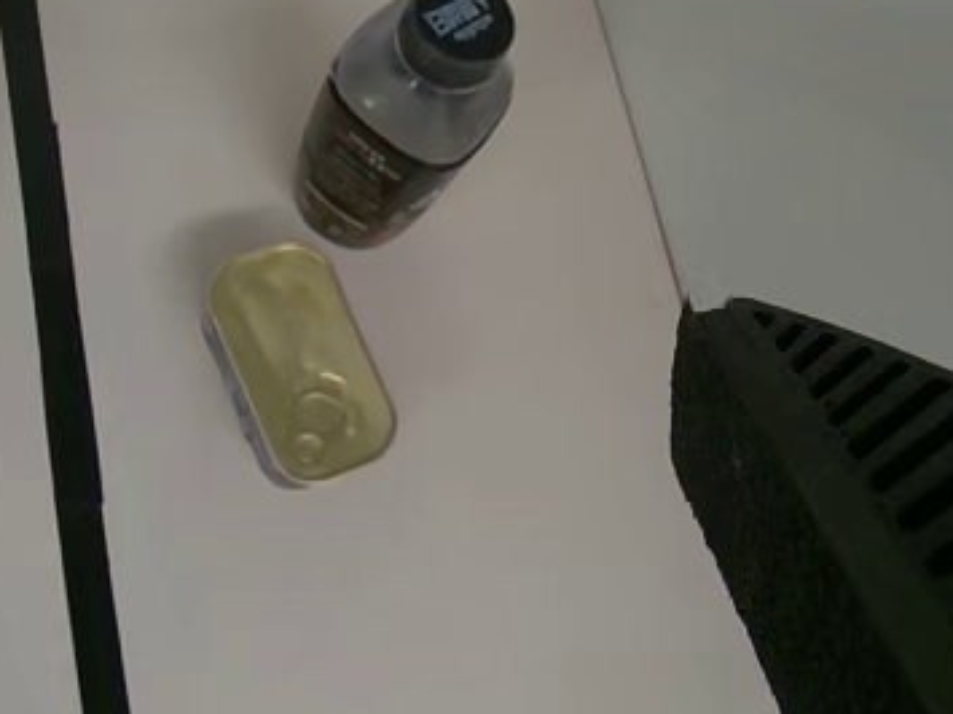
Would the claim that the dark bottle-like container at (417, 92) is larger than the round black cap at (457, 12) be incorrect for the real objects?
no
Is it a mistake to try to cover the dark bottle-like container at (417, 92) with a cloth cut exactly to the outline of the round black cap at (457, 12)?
yes
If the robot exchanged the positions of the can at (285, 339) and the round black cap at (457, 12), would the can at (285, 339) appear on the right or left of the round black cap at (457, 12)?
right
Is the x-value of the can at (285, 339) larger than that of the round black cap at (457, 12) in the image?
no
